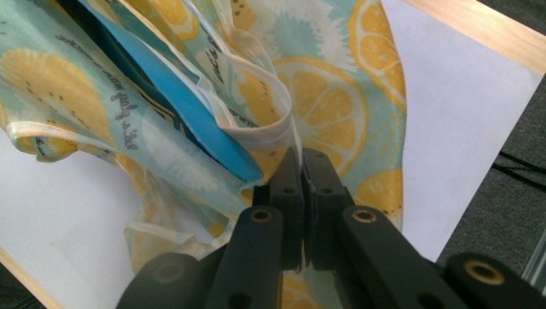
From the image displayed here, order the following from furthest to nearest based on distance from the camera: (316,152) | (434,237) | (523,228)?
(523,228), (434,237), (316,152)

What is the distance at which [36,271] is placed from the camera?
293 millimetres

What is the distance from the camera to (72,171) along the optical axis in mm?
313

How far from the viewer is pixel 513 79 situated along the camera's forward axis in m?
0.31

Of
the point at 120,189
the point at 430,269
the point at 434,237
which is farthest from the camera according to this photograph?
the point at 120,189

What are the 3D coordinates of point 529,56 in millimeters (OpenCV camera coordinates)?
(305, -116, 330)

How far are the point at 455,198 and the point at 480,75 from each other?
0.479 ft

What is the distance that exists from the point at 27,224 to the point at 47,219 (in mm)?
21

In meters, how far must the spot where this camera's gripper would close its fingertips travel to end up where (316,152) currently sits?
0.01

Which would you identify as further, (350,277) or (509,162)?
(509,162)

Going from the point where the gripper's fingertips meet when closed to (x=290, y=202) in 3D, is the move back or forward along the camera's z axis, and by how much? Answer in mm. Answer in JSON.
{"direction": "back", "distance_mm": 32}

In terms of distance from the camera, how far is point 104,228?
29.8cm

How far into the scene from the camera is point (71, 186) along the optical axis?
310 mm

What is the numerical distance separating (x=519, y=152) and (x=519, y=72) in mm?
837

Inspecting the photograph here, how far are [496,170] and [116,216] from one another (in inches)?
43.75

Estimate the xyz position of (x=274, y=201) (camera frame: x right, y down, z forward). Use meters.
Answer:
(0.001, 0.014, 0.080)

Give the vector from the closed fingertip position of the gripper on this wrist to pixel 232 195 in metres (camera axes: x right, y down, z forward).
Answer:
(-0.026, 0.011, 0.009)

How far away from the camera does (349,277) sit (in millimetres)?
65

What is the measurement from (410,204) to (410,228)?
2.5 centimetres

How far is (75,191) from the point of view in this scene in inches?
12.13

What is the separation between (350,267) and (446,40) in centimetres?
35.6

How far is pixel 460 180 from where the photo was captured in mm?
290

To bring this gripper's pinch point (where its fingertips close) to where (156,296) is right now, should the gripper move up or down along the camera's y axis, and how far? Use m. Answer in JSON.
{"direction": "down", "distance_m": 0.019}

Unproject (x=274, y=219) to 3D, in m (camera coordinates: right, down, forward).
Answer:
(0.001, 0.016, 0.070)

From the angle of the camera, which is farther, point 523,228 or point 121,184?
point 523,228

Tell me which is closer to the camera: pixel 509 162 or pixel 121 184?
pixel 121 184

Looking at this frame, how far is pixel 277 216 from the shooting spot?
0.07 meters
